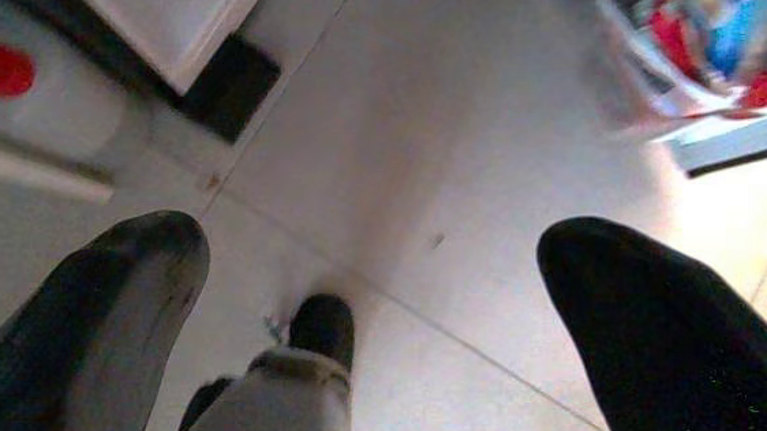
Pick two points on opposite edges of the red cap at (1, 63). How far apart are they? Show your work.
Physical size ≈ 3.8 cm
Endpoints: (1, 44), (1, 96)
Apparent size = 96 - 44 = 52 px
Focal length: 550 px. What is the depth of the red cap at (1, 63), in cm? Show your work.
Depth = focal length · physical size / apparent size = 550 · 3.8 / 52 = 40.2 cm
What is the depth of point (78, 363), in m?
0.061
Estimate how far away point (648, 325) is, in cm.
7.3
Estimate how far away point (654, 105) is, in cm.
40.9
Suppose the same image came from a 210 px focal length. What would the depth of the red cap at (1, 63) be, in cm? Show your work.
Depth = focal length · physical size / apparent size = 210 · 3.8 / 52 = 15.3 cm
